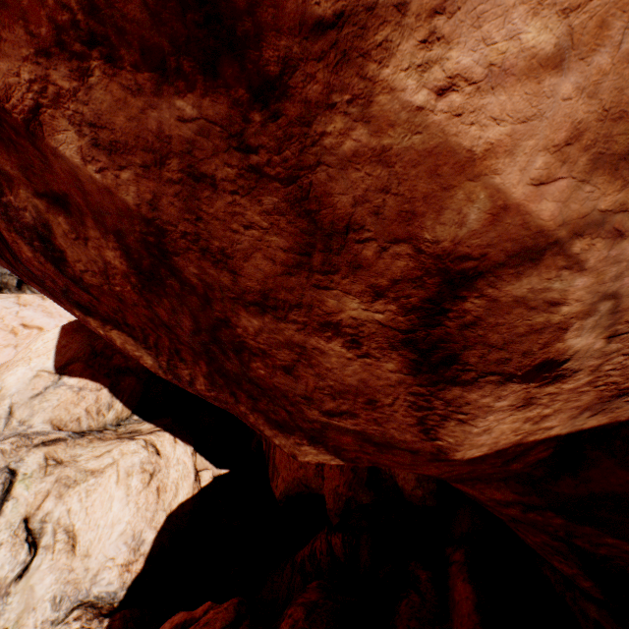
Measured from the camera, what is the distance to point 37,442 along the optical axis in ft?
27.1

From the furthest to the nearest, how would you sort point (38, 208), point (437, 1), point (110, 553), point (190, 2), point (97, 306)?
point (110, 553)
point (97, 306)
point (38, 208)
point (190, 2)
point (437, 1)

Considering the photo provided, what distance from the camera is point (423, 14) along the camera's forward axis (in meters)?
0.83

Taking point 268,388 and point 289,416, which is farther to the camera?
point 289,416

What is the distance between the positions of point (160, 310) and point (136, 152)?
121cm

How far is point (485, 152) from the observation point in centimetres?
95

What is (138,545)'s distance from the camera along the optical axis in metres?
8.34

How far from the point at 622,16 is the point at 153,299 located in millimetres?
2481

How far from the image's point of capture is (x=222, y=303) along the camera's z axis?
1.88 metres

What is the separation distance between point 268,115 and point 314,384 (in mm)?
1510

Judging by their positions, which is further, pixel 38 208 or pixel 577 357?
pixel 38 208

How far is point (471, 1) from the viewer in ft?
2.66

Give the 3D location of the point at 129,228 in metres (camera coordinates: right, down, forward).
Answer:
(-1.03, -0.48, 1.75)

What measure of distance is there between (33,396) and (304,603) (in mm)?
8826

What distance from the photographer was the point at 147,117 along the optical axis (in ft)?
4.16

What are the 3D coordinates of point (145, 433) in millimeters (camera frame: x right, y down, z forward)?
(-5267, 3732, 9828)

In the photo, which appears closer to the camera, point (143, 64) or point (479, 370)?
point (143, 64)

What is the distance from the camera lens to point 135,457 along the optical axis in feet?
28.9

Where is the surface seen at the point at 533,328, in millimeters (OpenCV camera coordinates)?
(906, 59, 1303)

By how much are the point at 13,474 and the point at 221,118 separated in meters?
10.3

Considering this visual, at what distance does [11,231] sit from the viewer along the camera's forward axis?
7.41ft

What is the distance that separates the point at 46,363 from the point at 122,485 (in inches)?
169

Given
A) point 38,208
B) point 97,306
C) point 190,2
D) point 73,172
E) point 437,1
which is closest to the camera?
point 437,1
